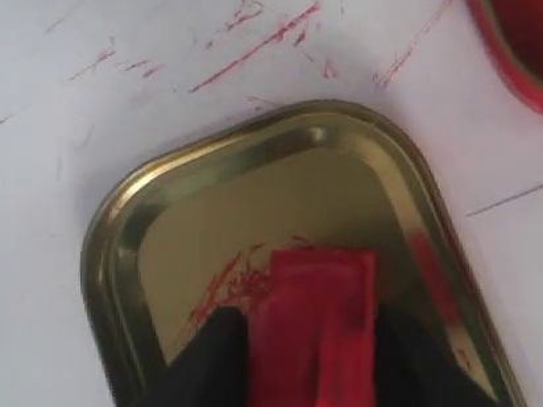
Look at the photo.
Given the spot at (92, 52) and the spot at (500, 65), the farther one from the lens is the spot at (92, 52).
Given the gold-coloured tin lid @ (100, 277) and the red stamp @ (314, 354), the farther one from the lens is the gold-coloured tin lid.
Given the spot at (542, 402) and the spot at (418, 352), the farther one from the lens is the spot at (542, 402).
